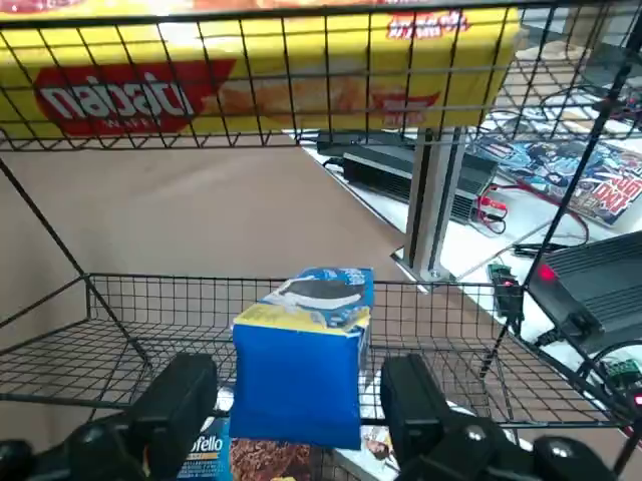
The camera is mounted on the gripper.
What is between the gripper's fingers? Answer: A blue package
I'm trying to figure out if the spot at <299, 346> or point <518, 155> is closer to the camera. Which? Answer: the spot at <299, 346>
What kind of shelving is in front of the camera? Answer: Black wire mesh shelves
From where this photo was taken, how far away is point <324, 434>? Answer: 0.162 meters
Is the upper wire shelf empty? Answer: No, it isn't
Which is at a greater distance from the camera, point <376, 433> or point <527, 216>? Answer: point <527, 216>
